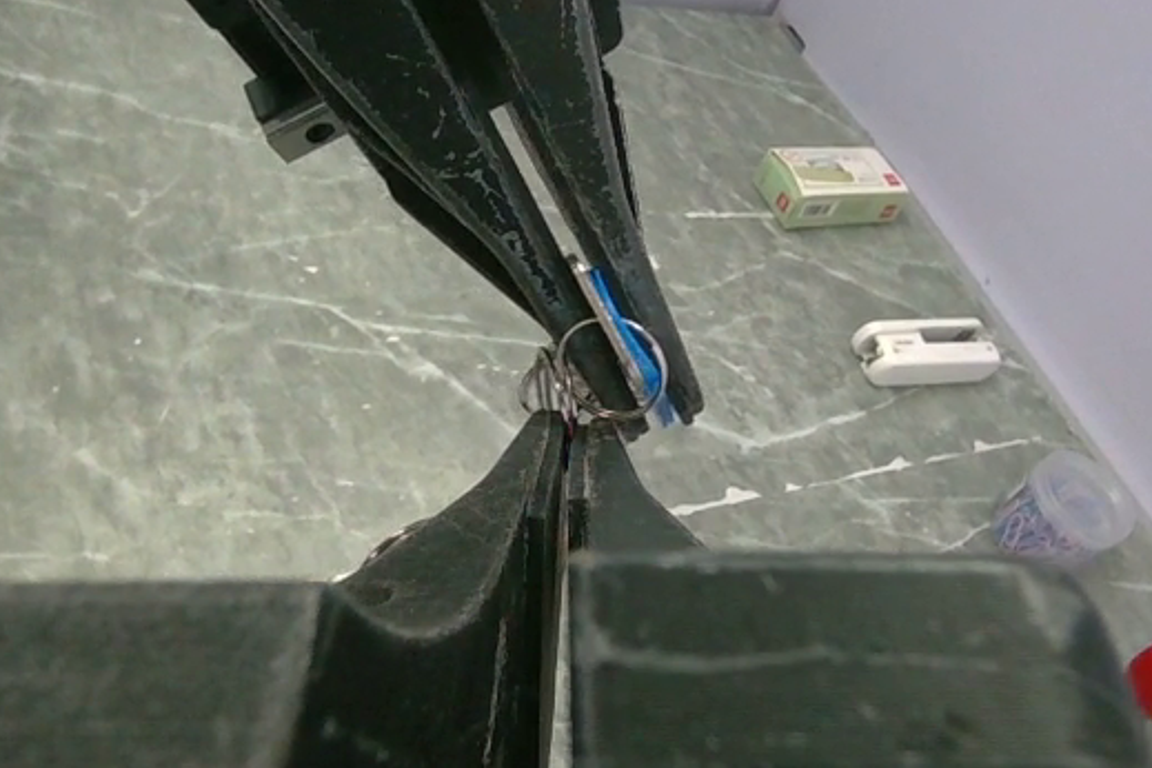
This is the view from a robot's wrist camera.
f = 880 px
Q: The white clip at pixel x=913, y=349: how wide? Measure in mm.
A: 43 mm
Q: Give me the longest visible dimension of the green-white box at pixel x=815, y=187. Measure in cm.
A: 12.0 cm
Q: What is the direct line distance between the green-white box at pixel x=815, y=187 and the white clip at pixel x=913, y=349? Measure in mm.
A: 148 mm
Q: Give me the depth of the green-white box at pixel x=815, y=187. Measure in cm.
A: 65.3 cm
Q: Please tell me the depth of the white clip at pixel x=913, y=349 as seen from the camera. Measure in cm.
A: 58.0 cm
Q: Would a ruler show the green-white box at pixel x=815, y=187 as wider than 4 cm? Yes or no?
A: Yes
